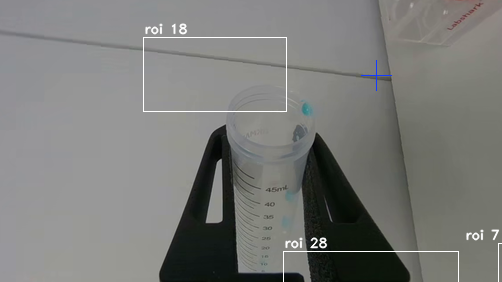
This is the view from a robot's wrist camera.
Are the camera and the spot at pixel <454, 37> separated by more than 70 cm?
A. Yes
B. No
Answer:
B
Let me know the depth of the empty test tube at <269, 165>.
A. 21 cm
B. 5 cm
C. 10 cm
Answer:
C
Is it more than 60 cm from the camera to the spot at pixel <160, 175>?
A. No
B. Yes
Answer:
A
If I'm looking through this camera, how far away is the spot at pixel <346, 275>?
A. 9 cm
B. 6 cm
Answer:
B
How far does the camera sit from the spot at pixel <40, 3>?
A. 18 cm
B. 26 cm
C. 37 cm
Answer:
C
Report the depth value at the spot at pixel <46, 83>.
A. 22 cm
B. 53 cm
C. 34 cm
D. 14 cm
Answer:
C
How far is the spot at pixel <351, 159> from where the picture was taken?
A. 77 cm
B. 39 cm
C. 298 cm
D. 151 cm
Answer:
B
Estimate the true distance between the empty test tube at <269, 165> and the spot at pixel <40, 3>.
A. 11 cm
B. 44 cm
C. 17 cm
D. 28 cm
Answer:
B
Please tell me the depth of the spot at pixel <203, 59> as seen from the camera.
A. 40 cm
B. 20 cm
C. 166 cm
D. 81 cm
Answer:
A
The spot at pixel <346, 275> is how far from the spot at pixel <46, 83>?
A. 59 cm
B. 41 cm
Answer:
B
